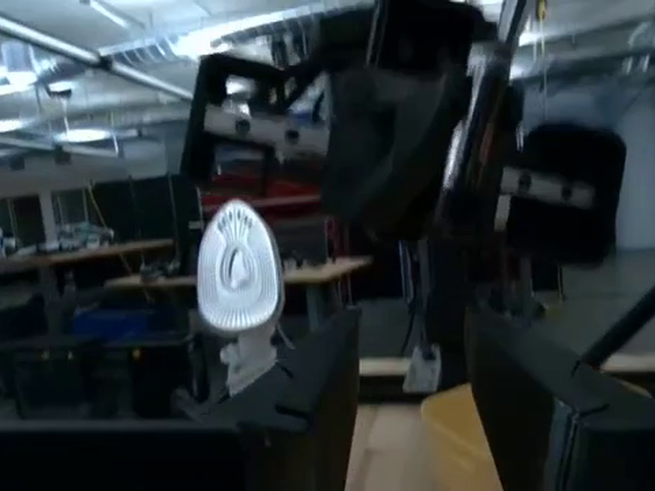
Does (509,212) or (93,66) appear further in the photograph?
(93,66)

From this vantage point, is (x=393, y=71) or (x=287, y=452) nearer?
(x=287, y=452)

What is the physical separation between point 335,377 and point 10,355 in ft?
11.07

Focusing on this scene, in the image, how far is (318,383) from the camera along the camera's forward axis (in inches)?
2.65

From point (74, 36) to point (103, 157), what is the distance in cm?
120.2

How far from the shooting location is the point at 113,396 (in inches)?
103.76

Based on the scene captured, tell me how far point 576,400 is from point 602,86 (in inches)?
209.72

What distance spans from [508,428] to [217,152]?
0.15m

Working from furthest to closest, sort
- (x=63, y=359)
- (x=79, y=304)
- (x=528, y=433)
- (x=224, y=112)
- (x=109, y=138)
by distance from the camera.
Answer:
(x=109, y=138)
(x=79, y=304)
(x=63, y=359)
(x=224, y=112)
(x=528, y=433)

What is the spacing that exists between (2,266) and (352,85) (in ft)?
12.98

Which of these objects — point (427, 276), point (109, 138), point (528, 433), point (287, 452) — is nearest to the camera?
point (287, 452)

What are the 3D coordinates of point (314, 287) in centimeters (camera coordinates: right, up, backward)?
(-8.1, -27.8, -297.8)

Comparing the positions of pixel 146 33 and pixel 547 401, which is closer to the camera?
pixel 547 401

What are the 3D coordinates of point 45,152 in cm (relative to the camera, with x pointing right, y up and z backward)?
(-297.7, 99.3, -493.8)

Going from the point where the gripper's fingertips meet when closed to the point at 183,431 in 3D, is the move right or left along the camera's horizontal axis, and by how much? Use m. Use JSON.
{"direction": "left", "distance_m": 0.031}

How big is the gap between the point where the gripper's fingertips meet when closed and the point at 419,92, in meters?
0.07

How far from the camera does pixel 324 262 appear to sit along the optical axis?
321.7 cm

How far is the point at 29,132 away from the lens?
16.213 feet

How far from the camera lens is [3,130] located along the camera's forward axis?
493.5 centimetres

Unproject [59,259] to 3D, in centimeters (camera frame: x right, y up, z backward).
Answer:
(-190.4, -10.3, -330.8)

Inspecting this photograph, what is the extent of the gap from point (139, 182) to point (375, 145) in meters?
4.56

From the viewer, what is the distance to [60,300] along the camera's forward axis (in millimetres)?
3382

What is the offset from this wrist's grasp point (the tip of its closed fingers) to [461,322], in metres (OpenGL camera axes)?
(0.167, -0.087, -0.491)

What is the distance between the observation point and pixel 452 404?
1.510ft

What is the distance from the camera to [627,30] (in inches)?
163.28

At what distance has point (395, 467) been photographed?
0.48m

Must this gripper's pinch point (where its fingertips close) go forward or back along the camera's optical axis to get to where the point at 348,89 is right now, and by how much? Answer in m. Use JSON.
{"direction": "forward", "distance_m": 0.060}
